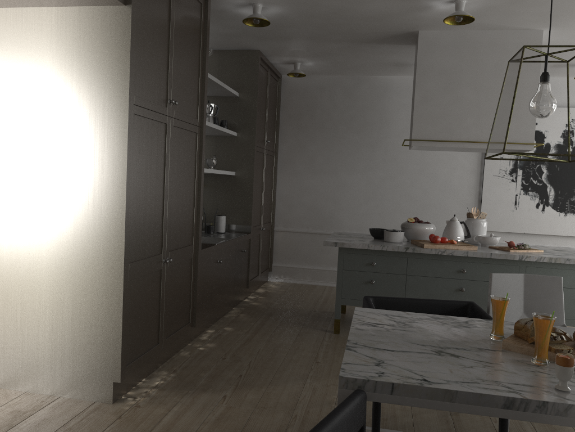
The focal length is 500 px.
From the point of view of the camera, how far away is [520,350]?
175 cm

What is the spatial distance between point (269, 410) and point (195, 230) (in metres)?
1.37

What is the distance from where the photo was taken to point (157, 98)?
2732 millimetres

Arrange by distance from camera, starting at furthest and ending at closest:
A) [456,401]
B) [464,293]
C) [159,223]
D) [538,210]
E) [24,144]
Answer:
[538,210] → [464,293] → [159,223] → [24,144] → [456,401]

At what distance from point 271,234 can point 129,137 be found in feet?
11.3

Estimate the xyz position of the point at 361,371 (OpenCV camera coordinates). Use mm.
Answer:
(224, 468, 1500)

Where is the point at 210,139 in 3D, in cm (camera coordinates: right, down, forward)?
(-74, -73, 480)

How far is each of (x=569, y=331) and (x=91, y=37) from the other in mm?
2519

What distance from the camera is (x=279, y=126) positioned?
573cm

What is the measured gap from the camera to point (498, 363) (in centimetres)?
163

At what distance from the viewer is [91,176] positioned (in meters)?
2.43

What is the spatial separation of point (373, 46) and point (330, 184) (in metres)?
1.72

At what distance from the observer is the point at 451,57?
12.6 feet

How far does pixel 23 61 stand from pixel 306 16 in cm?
201

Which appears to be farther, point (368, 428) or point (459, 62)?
point (459, 62)

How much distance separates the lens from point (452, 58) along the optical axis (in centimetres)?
384

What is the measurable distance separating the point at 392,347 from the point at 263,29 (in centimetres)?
308

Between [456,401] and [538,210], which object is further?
[538,210]

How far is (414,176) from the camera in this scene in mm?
5477

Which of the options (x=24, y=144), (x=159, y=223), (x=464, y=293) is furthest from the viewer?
(x=464, y=293)

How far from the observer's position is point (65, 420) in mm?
2289

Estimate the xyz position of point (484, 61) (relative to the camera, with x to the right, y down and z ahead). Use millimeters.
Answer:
(1500, -1175, 3795)

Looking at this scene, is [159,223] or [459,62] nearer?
[159,223]
